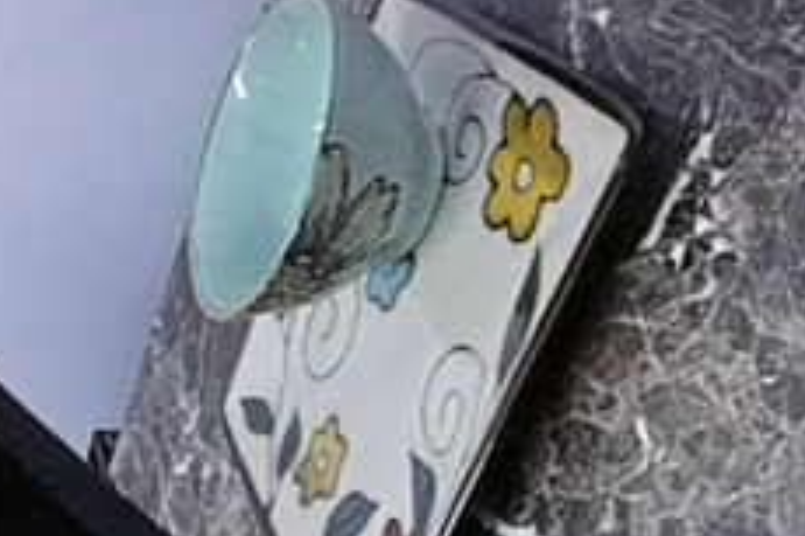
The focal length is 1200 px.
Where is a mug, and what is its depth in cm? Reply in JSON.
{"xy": [320, 155], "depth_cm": 35.1}
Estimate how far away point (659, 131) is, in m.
0.33
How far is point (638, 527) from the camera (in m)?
0.31
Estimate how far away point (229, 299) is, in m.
0.41
